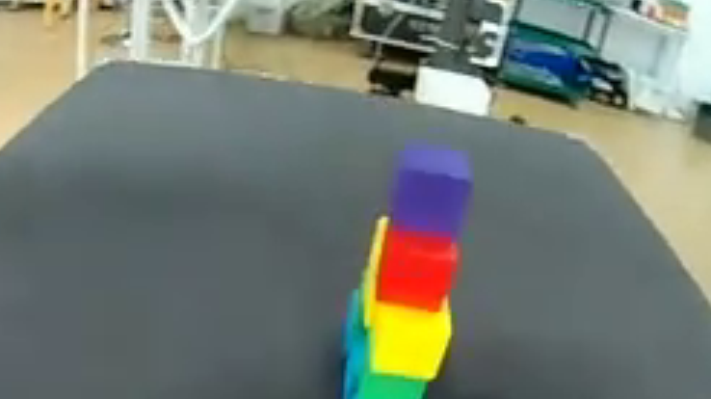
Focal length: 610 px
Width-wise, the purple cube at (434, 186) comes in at 3cm.
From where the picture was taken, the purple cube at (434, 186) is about 25cm away.
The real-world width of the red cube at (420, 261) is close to 3cm.
